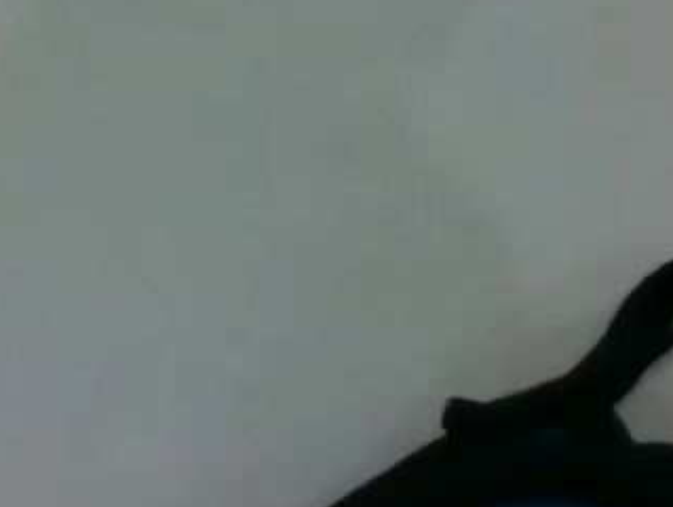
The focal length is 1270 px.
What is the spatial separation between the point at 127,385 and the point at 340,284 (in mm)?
42

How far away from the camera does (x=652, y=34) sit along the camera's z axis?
258mm

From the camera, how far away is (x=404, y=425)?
223 millimetres

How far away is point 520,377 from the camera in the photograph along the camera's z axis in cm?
22.9

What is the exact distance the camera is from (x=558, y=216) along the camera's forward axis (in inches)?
9.49

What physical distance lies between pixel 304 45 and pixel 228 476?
0.278ft

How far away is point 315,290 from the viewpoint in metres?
0.23

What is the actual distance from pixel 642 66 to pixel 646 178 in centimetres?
2.4

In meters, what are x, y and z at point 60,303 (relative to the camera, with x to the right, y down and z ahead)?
(-0.048, 0.009, 0.221)

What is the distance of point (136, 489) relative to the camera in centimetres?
21.3

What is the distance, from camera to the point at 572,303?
0.23 meters

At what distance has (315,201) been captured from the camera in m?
0.23

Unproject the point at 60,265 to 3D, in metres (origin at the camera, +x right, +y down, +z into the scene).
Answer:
(-0.049, 0.002, 0.224)

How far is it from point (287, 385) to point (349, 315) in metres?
0.02

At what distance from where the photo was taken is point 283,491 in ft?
0.71

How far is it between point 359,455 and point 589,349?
0.152ft

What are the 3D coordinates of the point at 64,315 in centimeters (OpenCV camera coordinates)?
(-4.7, 1.1, 22.1)
